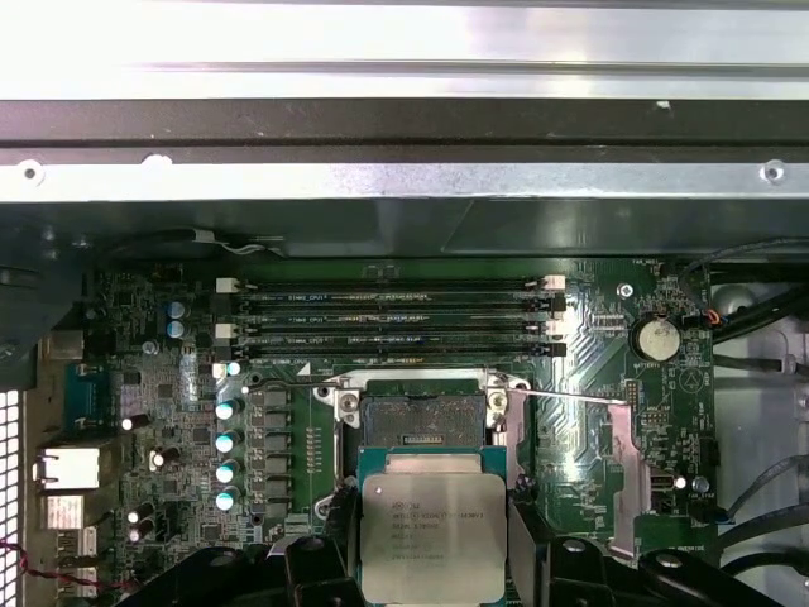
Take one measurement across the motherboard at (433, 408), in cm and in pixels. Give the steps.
Actual span ≈ 30.6 cm
Opposite edges: (64, 424), (712, 397)
Span in pixels = √((712 − 64)² + (424 − 397)²) = 649 px
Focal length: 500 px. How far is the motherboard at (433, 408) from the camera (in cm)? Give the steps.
Depth = focal length × actual span / span in pixels = 500 × 30.6 / 649 = 23.6 cm
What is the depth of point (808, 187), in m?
0.093
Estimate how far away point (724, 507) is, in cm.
25.5
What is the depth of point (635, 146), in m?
0.092
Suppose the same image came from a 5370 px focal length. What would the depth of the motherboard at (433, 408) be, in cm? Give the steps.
Depth = focal length × actual span / span in pixels = 5370 × 30.6 / 649 = 253.2 cm
